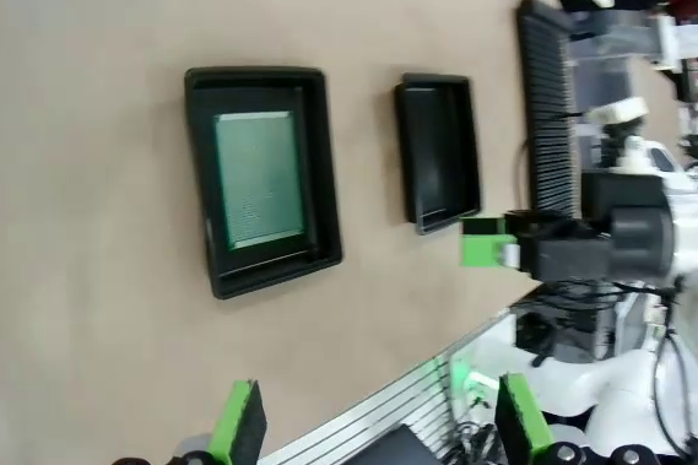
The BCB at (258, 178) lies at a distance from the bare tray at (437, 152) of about 11 in.
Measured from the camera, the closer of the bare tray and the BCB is the BCB.
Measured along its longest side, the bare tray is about 8 in.
